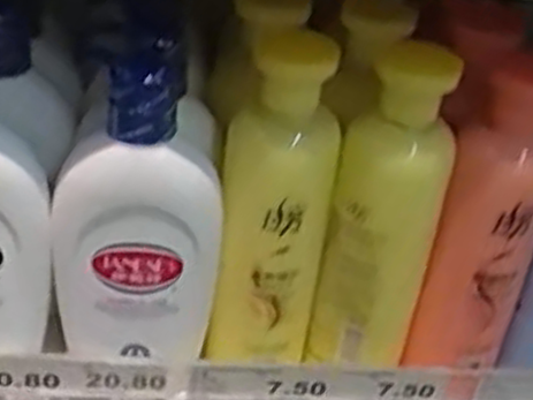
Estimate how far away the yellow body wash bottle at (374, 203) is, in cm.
50.8
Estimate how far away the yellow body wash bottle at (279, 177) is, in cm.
49.8
